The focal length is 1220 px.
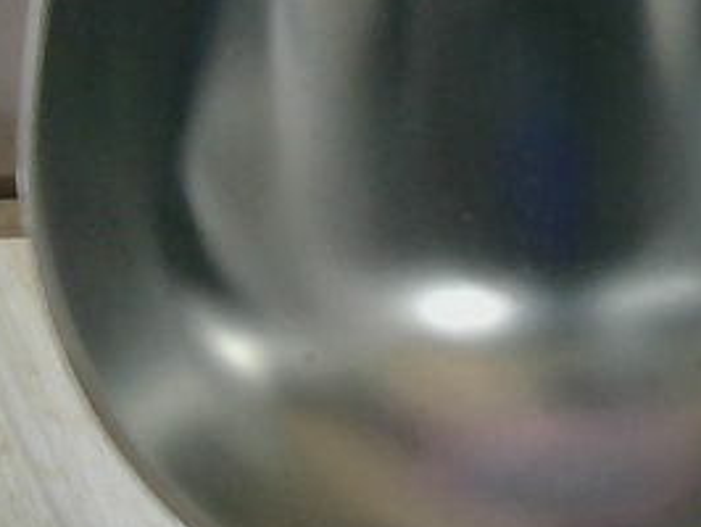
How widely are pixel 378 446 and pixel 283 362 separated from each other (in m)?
0.013

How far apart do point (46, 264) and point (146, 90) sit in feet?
0.070

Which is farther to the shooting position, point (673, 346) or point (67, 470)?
point (67, 470)

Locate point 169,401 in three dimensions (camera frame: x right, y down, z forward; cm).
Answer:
(-1.8, 1.4, 12.7)

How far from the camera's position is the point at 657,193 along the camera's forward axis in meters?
0.132

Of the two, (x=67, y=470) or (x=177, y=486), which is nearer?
(x=177, y=486)

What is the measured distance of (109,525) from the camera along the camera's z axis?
1.203ft

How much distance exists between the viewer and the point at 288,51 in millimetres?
136

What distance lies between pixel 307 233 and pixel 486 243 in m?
0.019

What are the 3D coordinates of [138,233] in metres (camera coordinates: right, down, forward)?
(-0.022, -0.003, 0.128)

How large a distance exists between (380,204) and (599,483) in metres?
0.038

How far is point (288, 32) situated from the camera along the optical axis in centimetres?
13.6

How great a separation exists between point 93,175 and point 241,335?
22 millimetres

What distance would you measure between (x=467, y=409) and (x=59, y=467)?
0.805 ft

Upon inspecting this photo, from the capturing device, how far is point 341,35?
13.6 centimetres

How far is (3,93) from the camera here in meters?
0.286

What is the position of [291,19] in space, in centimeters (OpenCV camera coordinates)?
(-0.6, -2.7, 13.6)

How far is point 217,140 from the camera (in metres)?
0.133

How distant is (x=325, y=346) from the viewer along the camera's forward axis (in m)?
0.130

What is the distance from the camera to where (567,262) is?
0.429 ft

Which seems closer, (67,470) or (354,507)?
(354,507)
